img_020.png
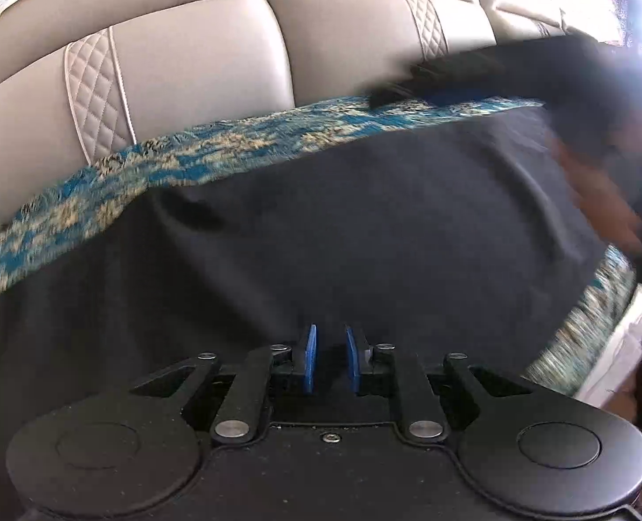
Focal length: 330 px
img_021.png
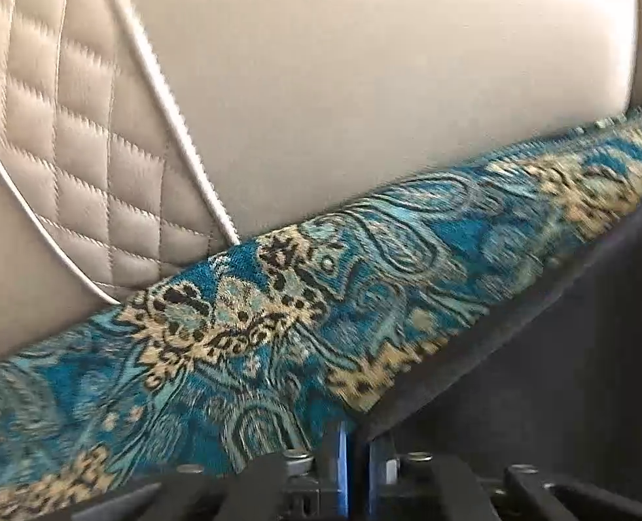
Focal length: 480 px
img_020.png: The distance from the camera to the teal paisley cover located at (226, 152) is 32.9 centimeters.
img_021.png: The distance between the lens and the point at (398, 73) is 24.3 centimeters.
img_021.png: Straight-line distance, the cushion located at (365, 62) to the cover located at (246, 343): 14.9 centimeters.
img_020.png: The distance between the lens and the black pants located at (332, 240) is 21.1 centimeters.
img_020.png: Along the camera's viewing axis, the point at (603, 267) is 20.2 centimeters out.
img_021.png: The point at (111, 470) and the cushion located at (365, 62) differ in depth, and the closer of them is the point at (111, 470).
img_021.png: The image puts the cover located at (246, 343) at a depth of 21.3 centimeters.
